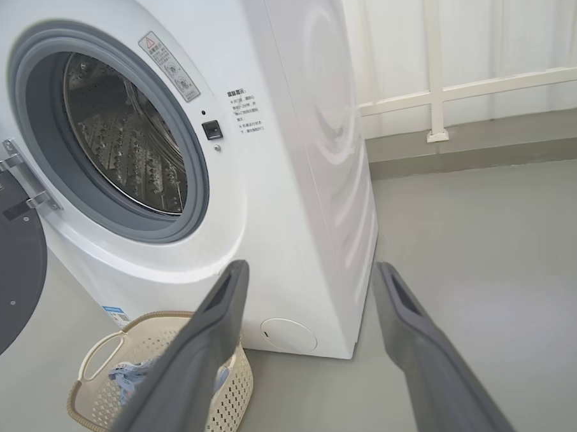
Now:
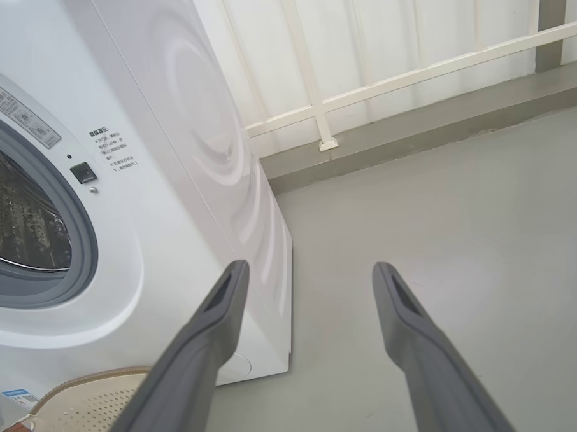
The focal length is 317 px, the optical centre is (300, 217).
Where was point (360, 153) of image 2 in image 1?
[471, 152]
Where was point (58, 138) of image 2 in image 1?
[197, 93]
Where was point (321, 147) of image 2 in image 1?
[430, 138]
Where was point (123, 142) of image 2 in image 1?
[255, 106]
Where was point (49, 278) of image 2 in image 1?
[159, 219]
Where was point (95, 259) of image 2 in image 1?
[204, 210]
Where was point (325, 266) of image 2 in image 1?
[410, 266]
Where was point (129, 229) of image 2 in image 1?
[240, 191]
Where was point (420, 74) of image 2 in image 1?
[566, 73]
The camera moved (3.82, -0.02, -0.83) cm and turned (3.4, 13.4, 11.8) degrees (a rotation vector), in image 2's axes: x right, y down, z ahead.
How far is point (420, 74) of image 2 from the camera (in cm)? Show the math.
In image 1: (566, 73)
Lens distortion: too large to triangulate
Depth by eye ≈ 103.1 cm
